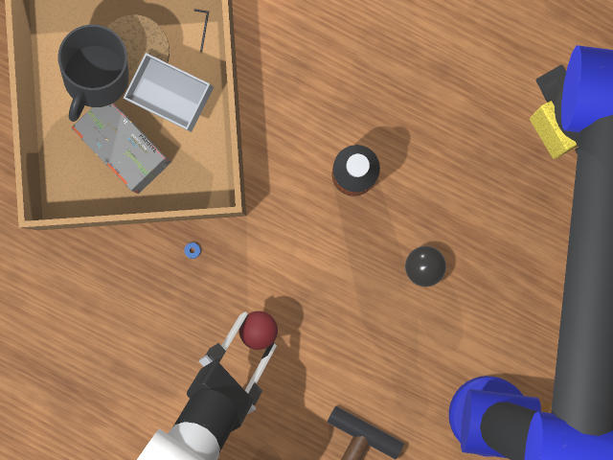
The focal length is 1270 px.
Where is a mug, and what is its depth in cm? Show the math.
Position in the image: (93, 67)
Edges: (86, 25), (102, 106)
Size in pixels = sqrt((102 - 86)**2 + (106 - 25)**2) = 83 px
True size ~ 11.3 cm
Depth = focal length * true size / size in pixels = 1270 * 11.3 / 83 = 172.9 cm
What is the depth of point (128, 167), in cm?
174.3
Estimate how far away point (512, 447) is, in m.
1.392
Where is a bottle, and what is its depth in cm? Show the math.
Position in the image: (355, 170)
Edges: (337, 188), (373, 152)
Size in pixels = sqrt((373 - 337)**2 + (188 - 152)**2) = 51 px
True size ~ 7.0 cm
Depth = focal length * true size / size in pixels = 1270 * 7.0 / 51 = 174.3 cm
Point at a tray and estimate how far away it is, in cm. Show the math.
Position in the image: (169, 92)
Edges: (134, 75), (202, 109)
Size in pixels = sqrt((202 - 134)**2 + (109 - 75)**2) = 76 px
True size ~ 11.0 cm
Depth = focal length * true size / size in pixels = 1270 * 11.0 / 76 = 183.8 cm
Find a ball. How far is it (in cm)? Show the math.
Position in the image: (425, 266)
Edges: (405, 266), (445, 266)
Size in pixels = 445 - 405 = 40 px
True size ~ 5.6 cm
Depth = focal length * true size / size in pixels = 1270 * 5.6 / 40 = 177.8 cm
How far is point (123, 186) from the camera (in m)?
1.818
